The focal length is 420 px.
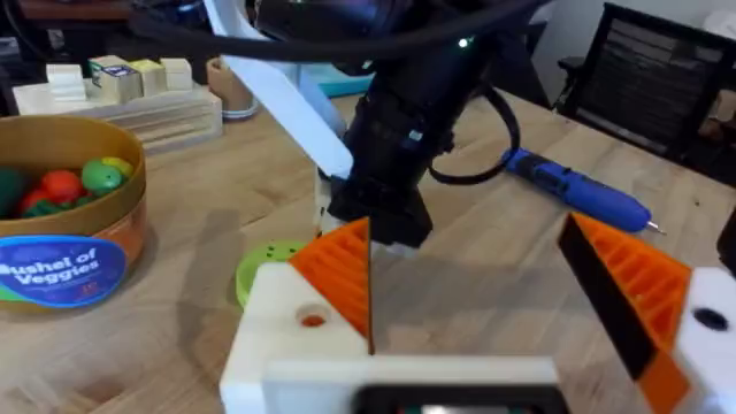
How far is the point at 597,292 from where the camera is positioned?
140 millimetres

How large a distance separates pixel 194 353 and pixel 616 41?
5.762ft

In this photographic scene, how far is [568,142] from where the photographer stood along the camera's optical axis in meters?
0.78

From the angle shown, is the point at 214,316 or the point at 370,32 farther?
the point at 214,316

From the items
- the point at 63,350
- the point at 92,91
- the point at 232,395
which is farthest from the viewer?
the point at 92,91

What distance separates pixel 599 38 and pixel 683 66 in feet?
0.96

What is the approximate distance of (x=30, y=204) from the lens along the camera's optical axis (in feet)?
1.00

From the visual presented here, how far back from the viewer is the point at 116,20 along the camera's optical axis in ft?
4.06

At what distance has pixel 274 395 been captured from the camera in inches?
3.60

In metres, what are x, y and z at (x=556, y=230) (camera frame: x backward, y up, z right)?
(-0.527, -0.024, 0.241)

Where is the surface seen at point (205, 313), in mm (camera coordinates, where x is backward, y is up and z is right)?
(-331, -81, -126)

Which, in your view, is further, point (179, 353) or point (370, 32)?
point (179, 353)

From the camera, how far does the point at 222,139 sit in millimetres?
546

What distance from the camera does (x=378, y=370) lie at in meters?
0.09

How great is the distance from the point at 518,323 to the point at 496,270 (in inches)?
2.71

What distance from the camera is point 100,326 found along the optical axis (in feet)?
1.00

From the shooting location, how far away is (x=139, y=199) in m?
0.31

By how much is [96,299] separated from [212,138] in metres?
0.28

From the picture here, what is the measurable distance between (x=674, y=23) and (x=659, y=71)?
0.507ft

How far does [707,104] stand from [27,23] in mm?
2202

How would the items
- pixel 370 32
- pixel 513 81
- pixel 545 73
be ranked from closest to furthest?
pixel 370 32 → pixel 513 81 → pixel 545 73

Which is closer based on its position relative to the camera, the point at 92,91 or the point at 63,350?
the point at 63,350

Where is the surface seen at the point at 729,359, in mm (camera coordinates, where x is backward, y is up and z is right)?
(-96, -34, 84)
